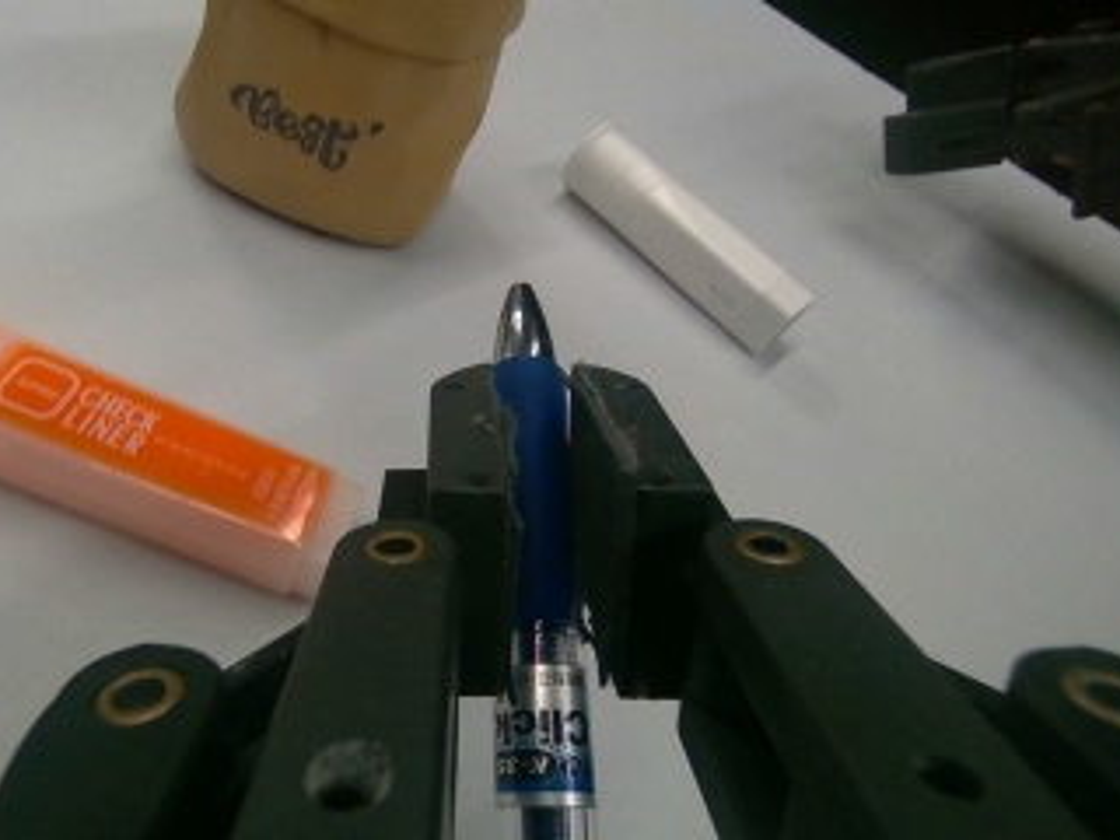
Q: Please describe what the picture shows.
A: A dark gripper holds a blue pen above a pale surface, on which lie an orange box labelled "Check Liner", a white stick-like object and a tan container with dark lettering, while another dark mechanical part is visible at the upper right.
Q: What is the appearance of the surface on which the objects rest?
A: A plain, whitish-grey surface.
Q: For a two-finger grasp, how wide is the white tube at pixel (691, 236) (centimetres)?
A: 2.5 cm.
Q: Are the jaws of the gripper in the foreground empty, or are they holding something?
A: They are holding something.
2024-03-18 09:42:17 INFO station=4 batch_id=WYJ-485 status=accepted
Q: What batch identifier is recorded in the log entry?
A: WYJ-485
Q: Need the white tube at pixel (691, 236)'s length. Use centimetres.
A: 8.9 cm.
